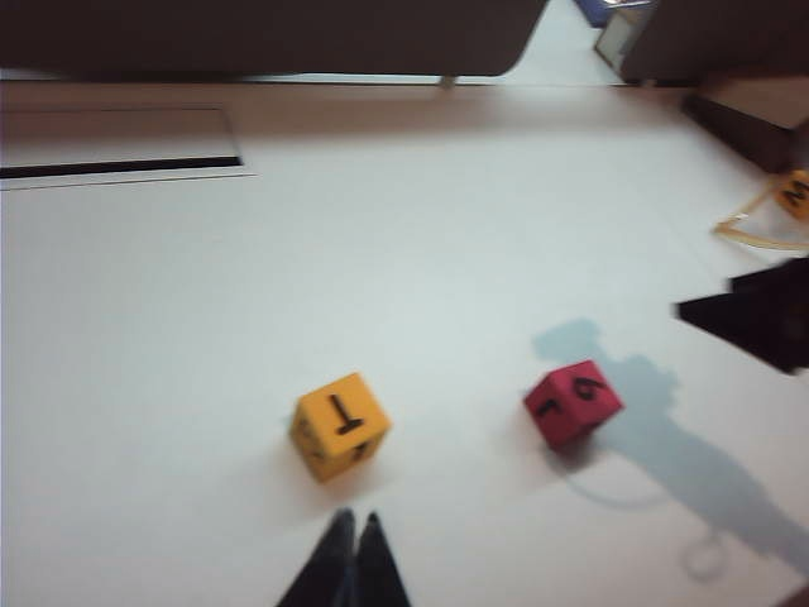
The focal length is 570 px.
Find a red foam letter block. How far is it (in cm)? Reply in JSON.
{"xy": [574, 398], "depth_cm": 47.2}
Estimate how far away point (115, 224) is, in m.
0.514
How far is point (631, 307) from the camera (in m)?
0.640
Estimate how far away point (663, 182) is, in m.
0.824
